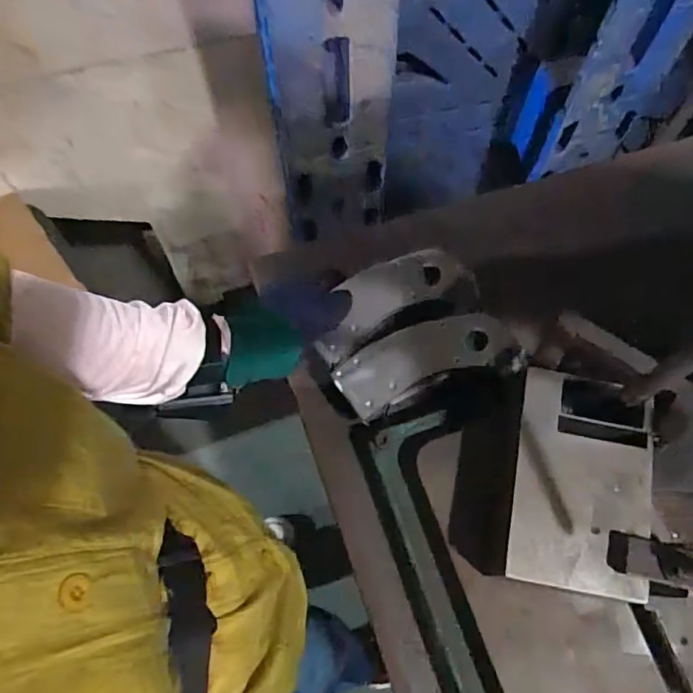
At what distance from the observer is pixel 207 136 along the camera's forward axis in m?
0.920

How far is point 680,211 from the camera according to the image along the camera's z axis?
0.704 m

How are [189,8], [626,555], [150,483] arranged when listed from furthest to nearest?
[189,8] > [626,555] > [150,483]

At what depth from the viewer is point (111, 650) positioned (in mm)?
211

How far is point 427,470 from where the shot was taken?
54.2 centimetres

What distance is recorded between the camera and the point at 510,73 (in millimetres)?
912

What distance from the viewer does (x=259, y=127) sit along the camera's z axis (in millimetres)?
927

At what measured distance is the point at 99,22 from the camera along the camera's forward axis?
763mm

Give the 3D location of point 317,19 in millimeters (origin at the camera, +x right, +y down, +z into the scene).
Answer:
(-26, -346, 631)

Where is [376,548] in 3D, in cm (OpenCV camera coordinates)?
(3.6, 22.2, 58.8)

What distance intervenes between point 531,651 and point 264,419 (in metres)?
0.911

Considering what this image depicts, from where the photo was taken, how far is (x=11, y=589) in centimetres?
19.6

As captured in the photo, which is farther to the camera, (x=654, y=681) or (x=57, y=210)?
(x=57, y=210)

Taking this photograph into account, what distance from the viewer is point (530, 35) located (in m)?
0.851

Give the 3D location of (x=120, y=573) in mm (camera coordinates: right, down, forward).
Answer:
(-92, 96, 233)

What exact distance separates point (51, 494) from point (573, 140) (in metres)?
0.898

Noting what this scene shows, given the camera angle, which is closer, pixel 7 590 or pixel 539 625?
pixel 7 590

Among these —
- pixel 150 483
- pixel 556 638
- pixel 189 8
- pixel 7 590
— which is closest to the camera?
pixel 7 590

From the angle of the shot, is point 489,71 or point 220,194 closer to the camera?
point 489,71

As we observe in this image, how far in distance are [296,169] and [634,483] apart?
2.038 ft

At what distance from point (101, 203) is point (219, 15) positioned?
0.371 meters

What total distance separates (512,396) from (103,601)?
42.4 centimetres

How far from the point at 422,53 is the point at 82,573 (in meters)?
0.842
